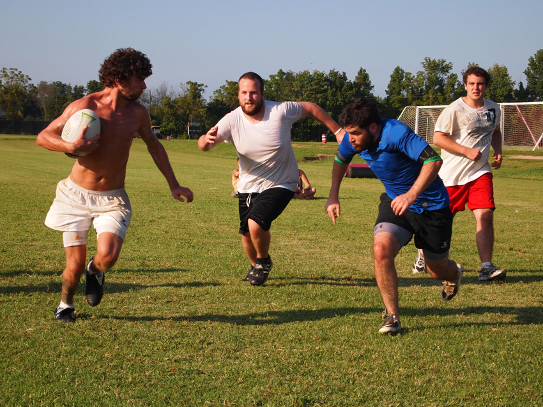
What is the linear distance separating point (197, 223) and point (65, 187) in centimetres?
520

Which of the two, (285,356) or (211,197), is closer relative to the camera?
(285,356)

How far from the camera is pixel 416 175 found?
4.36 m

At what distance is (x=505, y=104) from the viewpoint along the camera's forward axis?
24.0m

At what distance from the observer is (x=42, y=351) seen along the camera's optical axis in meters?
3.70

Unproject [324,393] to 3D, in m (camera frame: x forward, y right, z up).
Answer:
(3.16, 0.33, -1.18)

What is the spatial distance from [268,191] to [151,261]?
1.96 metres

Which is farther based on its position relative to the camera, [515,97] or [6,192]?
[515,97]

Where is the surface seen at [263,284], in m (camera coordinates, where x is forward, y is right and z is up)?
(5.68, -0.09, -0.91)

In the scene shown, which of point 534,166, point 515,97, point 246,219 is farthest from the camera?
point 515,97

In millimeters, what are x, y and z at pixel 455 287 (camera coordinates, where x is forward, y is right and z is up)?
(4797, 1730, -791)

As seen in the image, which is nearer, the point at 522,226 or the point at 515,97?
the point at 522,226

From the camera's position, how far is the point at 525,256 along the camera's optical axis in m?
7.36

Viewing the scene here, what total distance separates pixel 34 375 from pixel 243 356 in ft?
4.57

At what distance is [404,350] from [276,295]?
172 cm

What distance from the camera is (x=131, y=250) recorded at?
23.6ft

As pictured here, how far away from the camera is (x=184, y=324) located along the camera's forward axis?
171 inches

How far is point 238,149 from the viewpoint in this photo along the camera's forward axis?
561 centimetres

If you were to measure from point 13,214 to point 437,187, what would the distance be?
8.52 metres

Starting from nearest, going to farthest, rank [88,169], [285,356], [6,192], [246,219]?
1. [285,356]
2. [88,169]
3. [246,219]
4. [6,192]

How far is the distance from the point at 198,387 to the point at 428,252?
2.38 meters

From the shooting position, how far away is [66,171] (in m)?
20.5

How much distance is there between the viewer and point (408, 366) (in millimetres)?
3572
